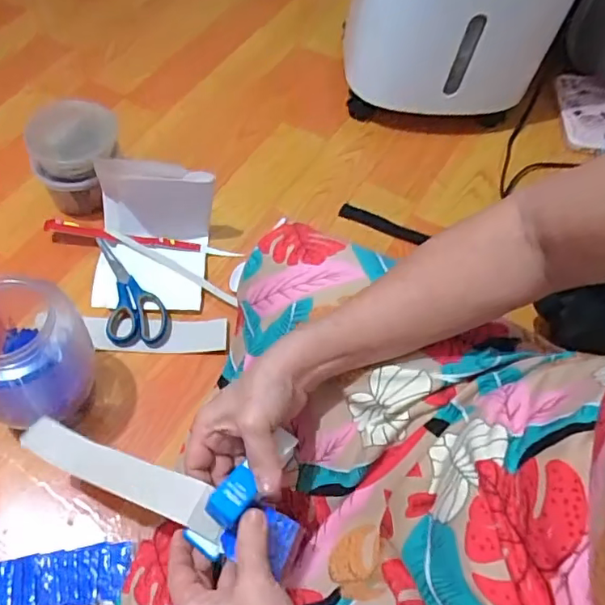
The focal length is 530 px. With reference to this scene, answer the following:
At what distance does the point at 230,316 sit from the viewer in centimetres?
62.6

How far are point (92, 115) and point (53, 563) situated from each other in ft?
1.742

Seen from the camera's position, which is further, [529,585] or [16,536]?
[16,536]

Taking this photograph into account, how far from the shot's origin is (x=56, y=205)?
0.686 metres

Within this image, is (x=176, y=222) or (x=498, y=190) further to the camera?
(x=498, y=190)

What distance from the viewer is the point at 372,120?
2.777 feet

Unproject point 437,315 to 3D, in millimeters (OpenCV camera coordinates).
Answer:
(93, 13, 419)

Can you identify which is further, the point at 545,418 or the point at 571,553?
the point at 545,418

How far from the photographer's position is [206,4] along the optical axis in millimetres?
1045

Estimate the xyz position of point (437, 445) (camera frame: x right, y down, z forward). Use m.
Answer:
(0.096, 0.111, 0.420)

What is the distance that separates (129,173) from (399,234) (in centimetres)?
34.8

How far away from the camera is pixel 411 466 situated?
42.5 cm

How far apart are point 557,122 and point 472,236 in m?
0.557

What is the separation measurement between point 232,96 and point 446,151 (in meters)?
0.320

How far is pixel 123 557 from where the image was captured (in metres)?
0.451

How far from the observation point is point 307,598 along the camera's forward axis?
0.391 meters

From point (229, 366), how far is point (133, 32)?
0.775 m

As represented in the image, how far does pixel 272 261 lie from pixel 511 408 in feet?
0.761

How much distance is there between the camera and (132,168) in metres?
0.589

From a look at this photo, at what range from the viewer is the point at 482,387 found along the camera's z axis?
44.0 centimetres

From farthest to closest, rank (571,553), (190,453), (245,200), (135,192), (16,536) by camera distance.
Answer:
(245,200), (135,192), (16,536), (190,453), (571,553)

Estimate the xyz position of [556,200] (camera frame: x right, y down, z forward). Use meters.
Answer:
(0.153, -0.061, 0.380)

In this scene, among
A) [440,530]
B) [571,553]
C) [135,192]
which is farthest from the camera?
[135,192]
